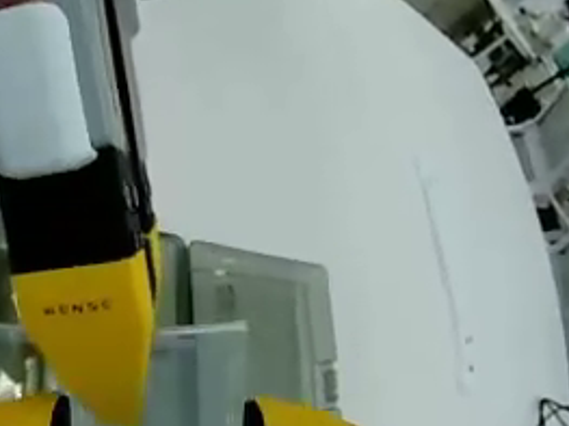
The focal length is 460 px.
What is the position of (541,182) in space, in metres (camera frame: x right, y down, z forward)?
(1.209, -0.120, 1.873)

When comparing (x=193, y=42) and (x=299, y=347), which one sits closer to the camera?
(x=299, y=347)

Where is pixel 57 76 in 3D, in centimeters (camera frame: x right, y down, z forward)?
(-4.1, -2.6, 7.4)

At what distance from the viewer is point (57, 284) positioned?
8.7 centimetres

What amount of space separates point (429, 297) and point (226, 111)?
0.285 metres

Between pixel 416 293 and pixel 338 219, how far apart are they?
0.126 m

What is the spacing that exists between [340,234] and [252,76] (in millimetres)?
159

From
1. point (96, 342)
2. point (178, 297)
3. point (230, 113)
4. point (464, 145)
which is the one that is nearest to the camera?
point (96, 342)

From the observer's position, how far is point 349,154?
45.6cm

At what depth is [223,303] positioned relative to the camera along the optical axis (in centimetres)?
24.9

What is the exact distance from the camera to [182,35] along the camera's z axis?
14.06 inches

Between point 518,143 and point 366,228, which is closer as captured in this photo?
point 366,228

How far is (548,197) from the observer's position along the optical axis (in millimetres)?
1855

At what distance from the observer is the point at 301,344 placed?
0.283m

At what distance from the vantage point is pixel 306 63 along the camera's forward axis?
0.474 metres

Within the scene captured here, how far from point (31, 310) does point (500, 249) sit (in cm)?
73.2

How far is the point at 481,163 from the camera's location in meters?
0.779

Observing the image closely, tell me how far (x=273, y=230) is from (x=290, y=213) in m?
0.027

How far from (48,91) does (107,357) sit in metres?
0.063

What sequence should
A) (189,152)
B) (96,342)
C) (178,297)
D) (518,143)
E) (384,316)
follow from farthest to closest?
(518,143) → (384,316) → (189,152) → (178,297) → (96,342)

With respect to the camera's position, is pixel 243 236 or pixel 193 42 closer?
pixel 243 236

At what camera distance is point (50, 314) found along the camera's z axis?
89 mm

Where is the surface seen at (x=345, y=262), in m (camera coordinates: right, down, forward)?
(0.052, 0.042, 0.385)
